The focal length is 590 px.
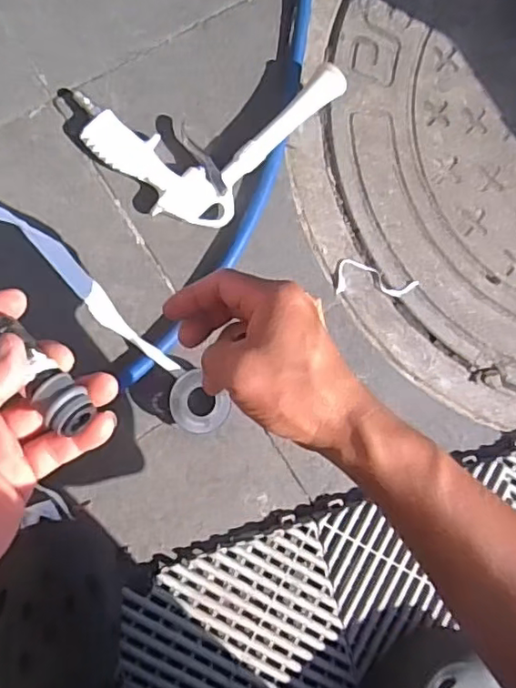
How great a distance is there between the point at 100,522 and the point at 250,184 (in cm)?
34.4

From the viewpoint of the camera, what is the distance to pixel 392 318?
608 mm

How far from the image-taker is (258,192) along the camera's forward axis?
56.6 cm

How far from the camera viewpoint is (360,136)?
0.608 meters

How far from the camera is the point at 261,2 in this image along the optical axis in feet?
1.917

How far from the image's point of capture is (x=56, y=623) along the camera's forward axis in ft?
1.464

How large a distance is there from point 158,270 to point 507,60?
462 millimetres

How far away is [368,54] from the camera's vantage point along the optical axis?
61.5cm

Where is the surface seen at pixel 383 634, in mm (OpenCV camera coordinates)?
(117, 272, 574)

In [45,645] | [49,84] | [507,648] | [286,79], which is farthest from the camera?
[286,79]

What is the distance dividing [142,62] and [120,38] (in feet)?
0.097

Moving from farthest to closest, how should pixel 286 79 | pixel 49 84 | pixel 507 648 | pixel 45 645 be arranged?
pixel 286 79, pixel 49 84, pixel 45 645, pixel 507 648

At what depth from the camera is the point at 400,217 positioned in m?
0.617

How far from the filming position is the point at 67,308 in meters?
0.528

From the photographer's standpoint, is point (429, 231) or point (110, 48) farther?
point (429, 231)

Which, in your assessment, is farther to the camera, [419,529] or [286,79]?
[286,79]

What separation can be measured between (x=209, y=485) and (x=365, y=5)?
0.522 metres

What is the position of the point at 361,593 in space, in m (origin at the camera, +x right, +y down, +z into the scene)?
(0.096, 0.233, 0.571)

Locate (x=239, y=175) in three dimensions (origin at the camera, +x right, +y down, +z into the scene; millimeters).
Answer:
(-17, -159, 547)

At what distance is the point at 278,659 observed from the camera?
551 millimetres

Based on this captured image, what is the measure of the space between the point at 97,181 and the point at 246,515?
0.342 metres

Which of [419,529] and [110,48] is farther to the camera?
[110,48]

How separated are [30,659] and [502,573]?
1.116 feet
